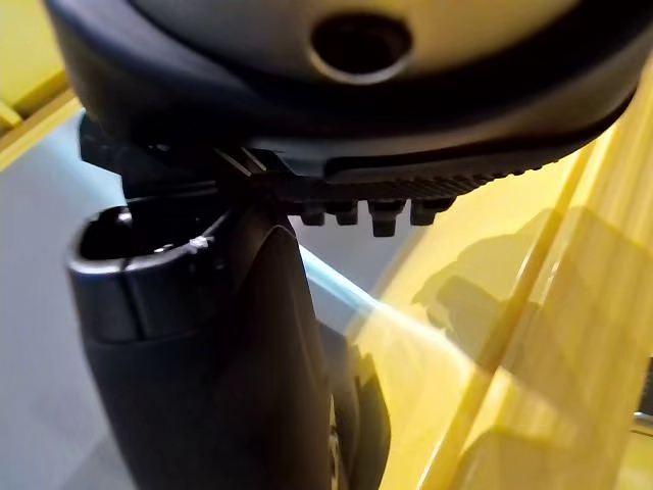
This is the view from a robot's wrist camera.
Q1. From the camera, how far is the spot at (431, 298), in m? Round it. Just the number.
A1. 0.14

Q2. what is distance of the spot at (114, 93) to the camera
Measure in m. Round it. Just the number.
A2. 0.05

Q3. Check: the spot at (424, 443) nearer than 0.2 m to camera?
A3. yes

